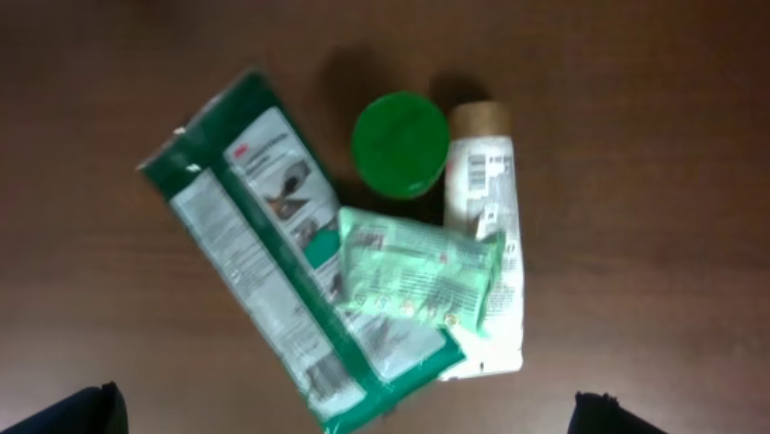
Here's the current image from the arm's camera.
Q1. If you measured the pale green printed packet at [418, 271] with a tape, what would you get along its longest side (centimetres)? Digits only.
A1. 11.4

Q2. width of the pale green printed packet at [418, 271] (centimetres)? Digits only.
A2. 7.0

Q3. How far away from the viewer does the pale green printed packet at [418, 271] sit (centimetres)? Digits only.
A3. 33.3

